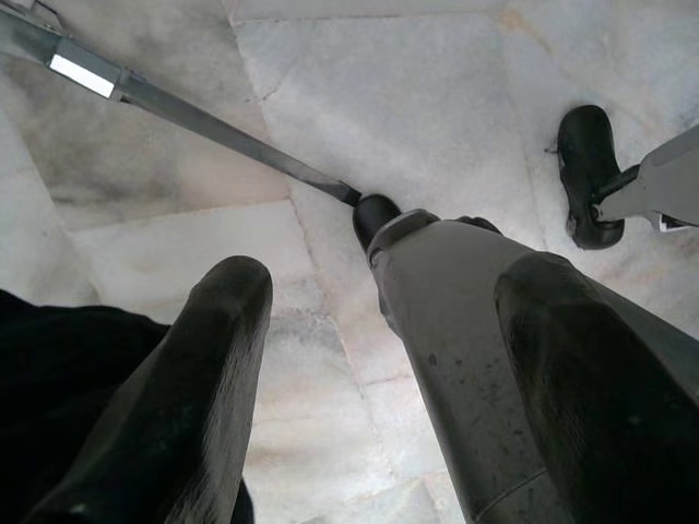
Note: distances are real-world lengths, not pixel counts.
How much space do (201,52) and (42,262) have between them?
35.7cm

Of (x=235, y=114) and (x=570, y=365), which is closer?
(x=570, y=365)

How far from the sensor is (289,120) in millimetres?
566

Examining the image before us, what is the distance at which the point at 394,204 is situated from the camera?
583 mm

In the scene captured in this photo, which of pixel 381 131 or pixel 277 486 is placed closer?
pixel 381 131

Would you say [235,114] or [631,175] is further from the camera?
[235,114]

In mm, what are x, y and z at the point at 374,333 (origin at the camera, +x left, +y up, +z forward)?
(-34, -101, 631)

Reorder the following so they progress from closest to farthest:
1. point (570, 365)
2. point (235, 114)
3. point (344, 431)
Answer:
point (570, 365) < point (235, 114) < point (344, 431)

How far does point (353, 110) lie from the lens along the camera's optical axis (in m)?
0.564

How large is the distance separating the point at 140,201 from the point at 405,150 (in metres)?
0.363

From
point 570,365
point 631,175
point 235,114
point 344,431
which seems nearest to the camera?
point 570,365

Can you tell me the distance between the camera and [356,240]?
60.3 cm

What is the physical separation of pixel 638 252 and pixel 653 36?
283mm

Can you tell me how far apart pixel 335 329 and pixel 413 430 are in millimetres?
202

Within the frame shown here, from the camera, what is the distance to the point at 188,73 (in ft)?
1.782

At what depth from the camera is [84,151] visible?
565 millimetres

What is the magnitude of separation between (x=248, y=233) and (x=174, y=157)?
5.39 inches

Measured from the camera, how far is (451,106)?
56.6cm

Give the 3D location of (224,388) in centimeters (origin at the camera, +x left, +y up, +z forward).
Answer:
(1.9, -1.8, 6.5)

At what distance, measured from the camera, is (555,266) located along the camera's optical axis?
0.290 ft

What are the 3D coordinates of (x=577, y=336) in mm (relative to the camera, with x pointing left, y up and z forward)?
(-36, -12, 69)

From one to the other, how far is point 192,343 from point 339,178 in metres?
0.534

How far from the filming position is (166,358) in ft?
0.206
